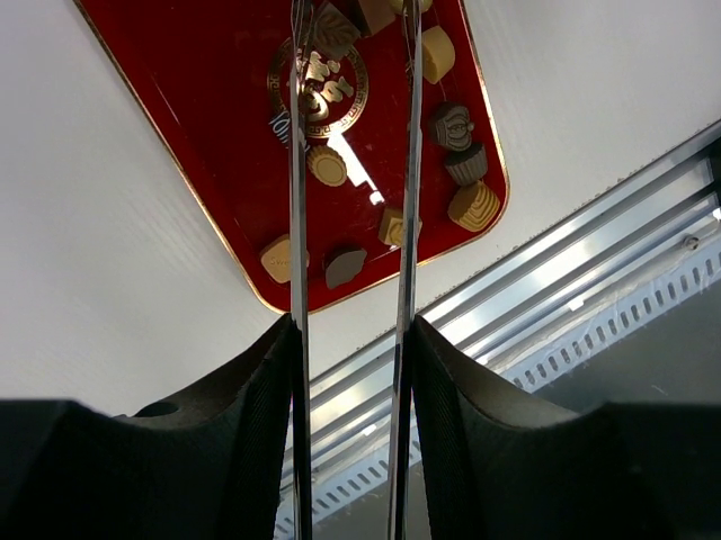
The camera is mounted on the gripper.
Would the chocolates at x=472, y=206 survive a crop that discards everything to the left of the gripper?
1. no
2. yes
Answer: 2. yes
If this photo were cropped to just its right half, would most of the tray at x=214, y=101 survive the crop?
1. no
2. yes
Answer: 1. no
